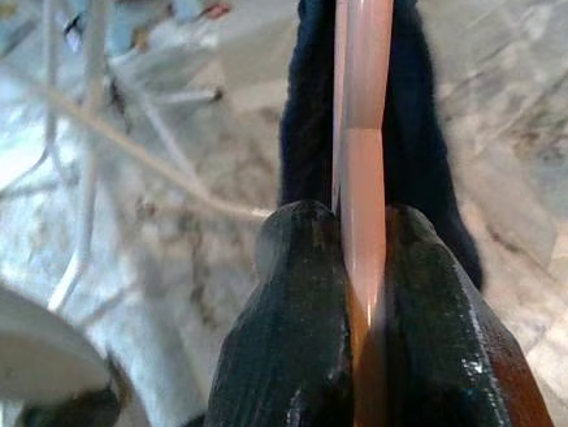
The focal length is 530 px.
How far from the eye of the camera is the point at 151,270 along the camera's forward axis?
1037mm

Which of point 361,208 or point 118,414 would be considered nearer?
point 361,208

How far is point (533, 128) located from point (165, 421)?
95.7 centimetres

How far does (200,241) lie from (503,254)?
58.2cm

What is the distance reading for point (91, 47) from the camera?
78.5 centimetres

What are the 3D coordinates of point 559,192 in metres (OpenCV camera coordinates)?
(0.549, -0.043, 1.015)

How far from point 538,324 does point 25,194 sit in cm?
111.6

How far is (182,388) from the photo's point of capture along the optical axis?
2.850 feet

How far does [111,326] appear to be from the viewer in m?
0.97

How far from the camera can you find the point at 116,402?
1.645 ft

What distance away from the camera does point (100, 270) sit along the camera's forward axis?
1.06 meters

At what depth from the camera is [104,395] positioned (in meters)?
0.49

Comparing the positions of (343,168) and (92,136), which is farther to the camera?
(92,136)

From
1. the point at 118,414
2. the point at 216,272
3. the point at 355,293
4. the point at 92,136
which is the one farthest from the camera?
the point at 216,272

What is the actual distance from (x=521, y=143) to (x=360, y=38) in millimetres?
1167

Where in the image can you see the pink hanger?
(364, 65)

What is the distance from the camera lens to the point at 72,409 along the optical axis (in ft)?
1.51

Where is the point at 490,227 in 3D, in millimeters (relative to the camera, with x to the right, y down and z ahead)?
(395, 26, 982)
